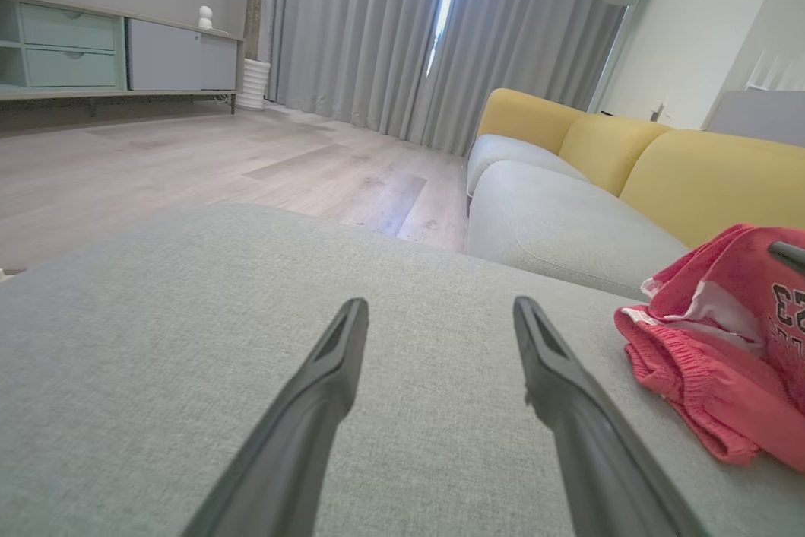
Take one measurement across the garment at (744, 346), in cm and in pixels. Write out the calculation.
Actual size ≈ 15.1 cm
Edge pixels: (726, 230), (760, 449)
Size in the image = √((760 − 726)² + (449 − 230)²) = 222 px
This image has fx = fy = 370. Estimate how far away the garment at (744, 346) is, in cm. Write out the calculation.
Depth = focal length × actual size ÷ size in the image = 370 × 15.1 ÷ 222 = 25.2 cm
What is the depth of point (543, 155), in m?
2.133
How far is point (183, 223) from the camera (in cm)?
37.2
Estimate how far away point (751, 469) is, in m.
0.242
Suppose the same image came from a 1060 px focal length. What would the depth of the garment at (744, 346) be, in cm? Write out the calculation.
Depth = focal length × actual size ÷ size in the image = 1060 × 15.1 ÷ 222 = 72.1 cm
